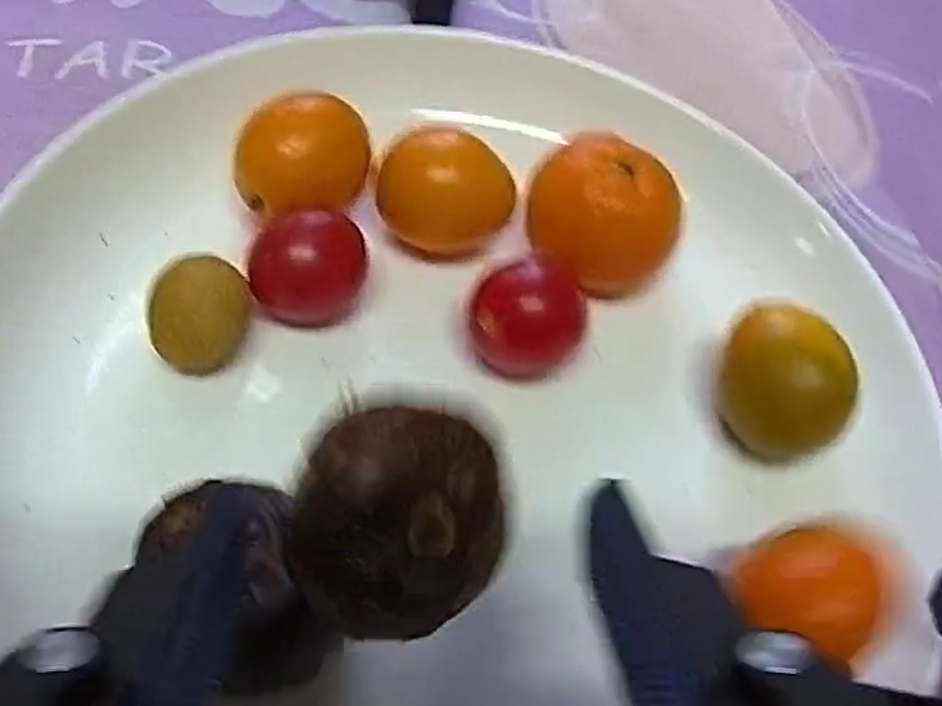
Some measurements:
A robot ignoring depth compares the image sizes of the small red tomato at column 308, row 263 and the dark brown fruit at column 394, row 535. Would it underestimate or overestimate the true size of the small red tomato at column 308, row 263 relative to the dark brown fruit at column 394, row 535?
Answer: underestimate
Suppose the dark brown fruit at column 394, row 535 and the small red tomato at column 308, row 263 were aligned directly in front of the lens, one behind the other. Which would be hidden, the dark brown fruit at column 394, row 535 or the small red tomato at column 308, row 263?
Answer: the small red tomato
